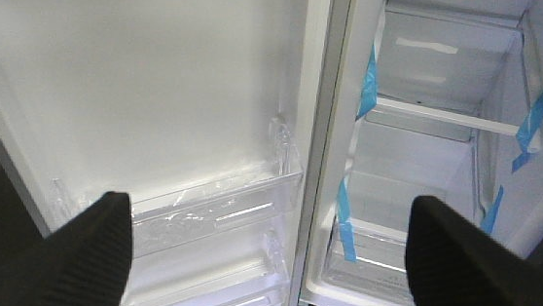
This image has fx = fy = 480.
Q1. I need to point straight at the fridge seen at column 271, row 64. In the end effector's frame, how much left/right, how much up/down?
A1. Right 0.1 inches / down 3.1 inches.

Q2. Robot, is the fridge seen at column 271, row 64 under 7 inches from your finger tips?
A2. No.

